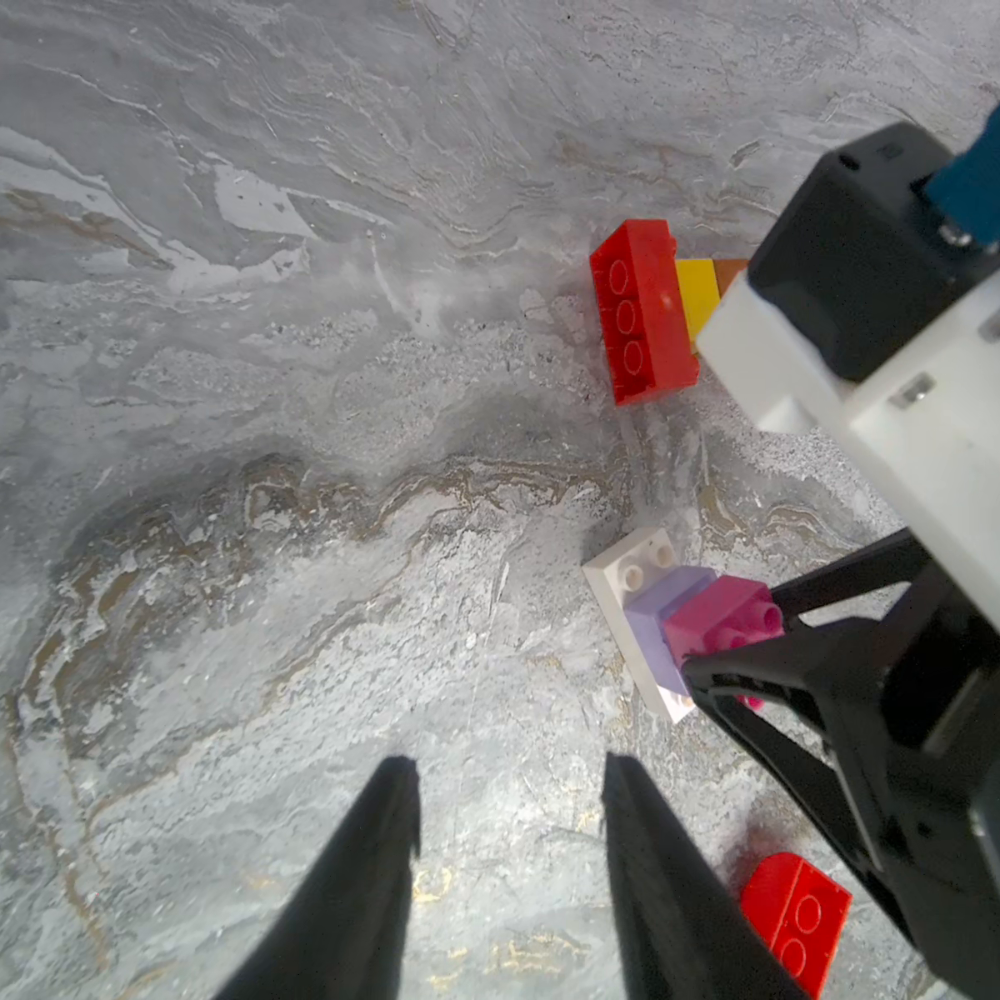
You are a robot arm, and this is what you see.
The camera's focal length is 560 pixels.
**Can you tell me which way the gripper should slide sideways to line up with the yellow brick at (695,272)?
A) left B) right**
B

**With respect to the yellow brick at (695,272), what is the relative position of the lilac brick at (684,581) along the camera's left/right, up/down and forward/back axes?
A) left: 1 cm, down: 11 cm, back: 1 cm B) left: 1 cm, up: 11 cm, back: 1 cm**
A

